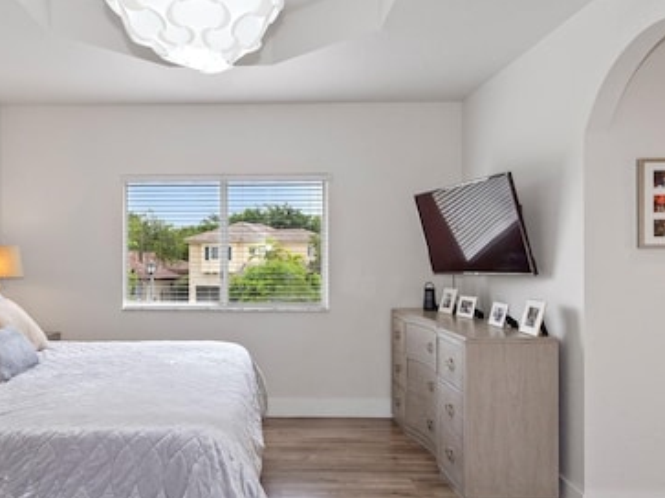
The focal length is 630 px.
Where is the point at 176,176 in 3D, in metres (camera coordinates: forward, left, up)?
(5.12, 1.30, 0.60)

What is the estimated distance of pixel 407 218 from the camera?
532 cm

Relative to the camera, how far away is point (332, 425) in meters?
4.90

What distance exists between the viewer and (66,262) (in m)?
4.99

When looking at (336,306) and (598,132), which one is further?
(336,306)

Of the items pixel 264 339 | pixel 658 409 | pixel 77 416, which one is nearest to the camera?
pixel 77 416

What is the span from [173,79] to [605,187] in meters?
2.79

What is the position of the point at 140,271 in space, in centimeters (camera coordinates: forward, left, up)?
(512, 163, -19)

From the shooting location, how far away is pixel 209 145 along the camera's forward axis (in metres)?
5.14

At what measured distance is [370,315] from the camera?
5258 millimetres

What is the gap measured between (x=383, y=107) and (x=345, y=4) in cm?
162

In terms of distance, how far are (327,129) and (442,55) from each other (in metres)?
1.34

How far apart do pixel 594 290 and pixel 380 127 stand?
2468mm

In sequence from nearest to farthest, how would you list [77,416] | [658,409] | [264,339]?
[77,416] < [658,409] < [264,339]

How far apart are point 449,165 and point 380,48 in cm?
167

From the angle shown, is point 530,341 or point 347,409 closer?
point 530,341

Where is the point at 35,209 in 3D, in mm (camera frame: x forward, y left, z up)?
(4951, 2467, 333)

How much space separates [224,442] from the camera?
196 centimetres

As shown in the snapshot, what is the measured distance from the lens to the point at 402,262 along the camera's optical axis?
209 inches

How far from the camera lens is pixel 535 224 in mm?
3990

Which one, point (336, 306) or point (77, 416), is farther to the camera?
point (336, 306)

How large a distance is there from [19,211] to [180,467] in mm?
3863

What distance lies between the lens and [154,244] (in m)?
5.14
